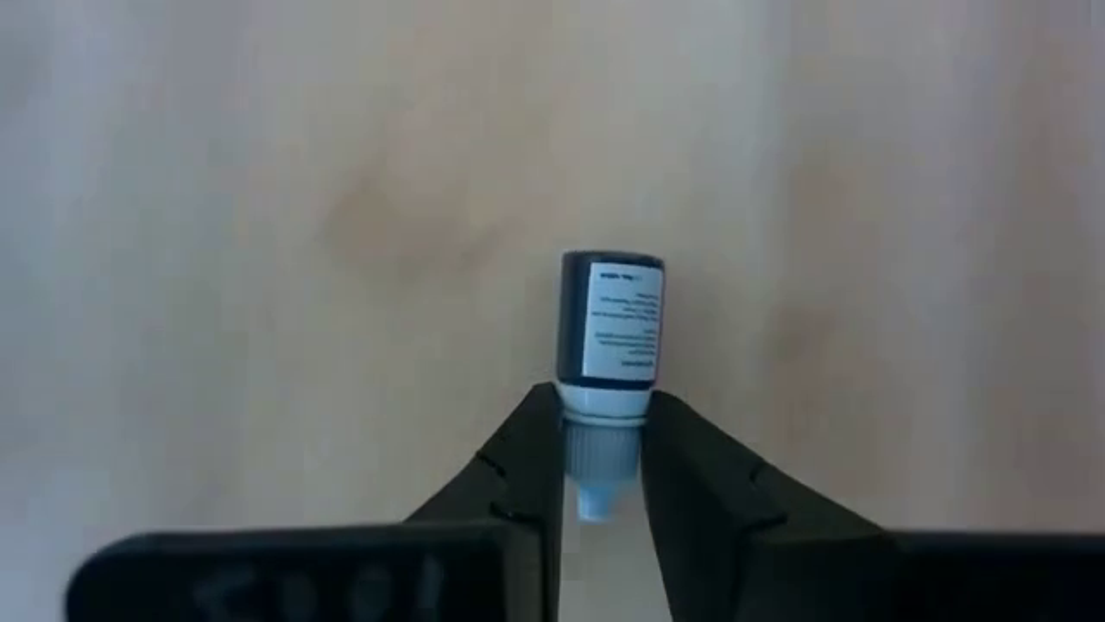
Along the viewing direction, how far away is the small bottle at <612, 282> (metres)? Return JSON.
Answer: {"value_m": 0.090}
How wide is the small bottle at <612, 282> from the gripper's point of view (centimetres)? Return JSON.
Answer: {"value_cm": 1.6}
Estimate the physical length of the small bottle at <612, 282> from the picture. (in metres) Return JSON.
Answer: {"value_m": 0.046}
